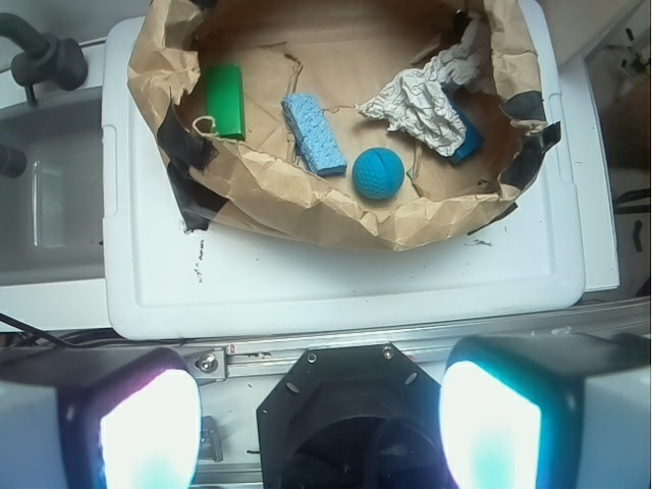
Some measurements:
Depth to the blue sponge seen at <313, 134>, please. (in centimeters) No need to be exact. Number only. 27
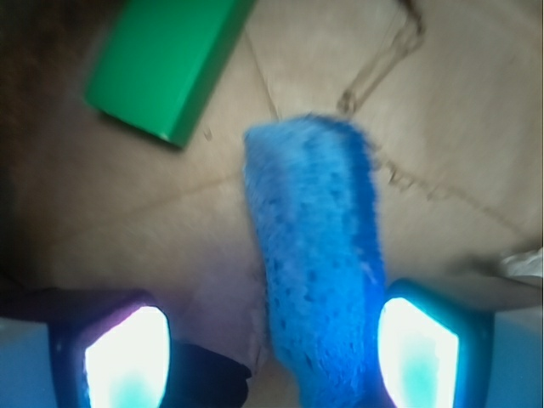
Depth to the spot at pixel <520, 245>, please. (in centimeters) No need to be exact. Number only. 9
